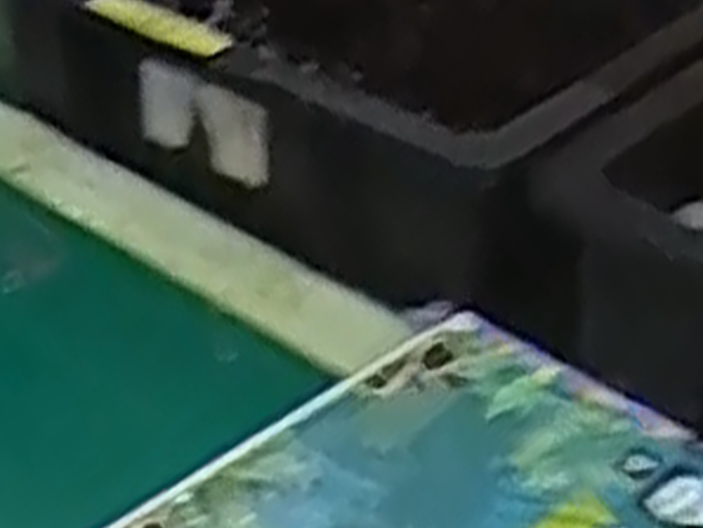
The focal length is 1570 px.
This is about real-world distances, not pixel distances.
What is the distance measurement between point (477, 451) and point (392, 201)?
10.8 centimetres

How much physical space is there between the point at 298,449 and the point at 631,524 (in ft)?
0.377

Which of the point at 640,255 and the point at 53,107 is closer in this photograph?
the point at 640,255

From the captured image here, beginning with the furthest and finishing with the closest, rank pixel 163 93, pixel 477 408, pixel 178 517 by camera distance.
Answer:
pixel 163 93
pixel 477 408
pixel 178 517

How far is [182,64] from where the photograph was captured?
2.160 ft

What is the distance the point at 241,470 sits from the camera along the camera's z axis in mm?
548

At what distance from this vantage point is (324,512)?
529mm

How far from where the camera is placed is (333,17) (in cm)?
75.3

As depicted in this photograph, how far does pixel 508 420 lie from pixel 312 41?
232 millimetres

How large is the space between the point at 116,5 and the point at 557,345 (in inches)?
9.24

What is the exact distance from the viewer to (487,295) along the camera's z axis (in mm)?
616

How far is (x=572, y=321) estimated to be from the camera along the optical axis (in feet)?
1.936

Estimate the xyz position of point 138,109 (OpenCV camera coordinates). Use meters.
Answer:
(-0.095, -0.069, 0.694)

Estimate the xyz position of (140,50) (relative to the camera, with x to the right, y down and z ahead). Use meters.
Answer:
(-0.091, -0.092, 0.671)

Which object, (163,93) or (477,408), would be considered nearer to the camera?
(477,408)

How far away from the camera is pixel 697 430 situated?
22.18 inches

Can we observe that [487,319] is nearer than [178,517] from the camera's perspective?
No

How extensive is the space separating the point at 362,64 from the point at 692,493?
0.845ft

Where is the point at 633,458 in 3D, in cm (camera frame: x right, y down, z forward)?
(9.7, 6.7, 56.0)

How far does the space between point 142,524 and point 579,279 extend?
0.178 metres

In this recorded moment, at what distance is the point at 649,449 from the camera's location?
1.855 ft

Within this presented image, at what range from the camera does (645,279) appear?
0.554 meters

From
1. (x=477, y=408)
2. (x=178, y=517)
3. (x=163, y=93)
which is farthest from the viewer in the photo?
(x=163, y=93)
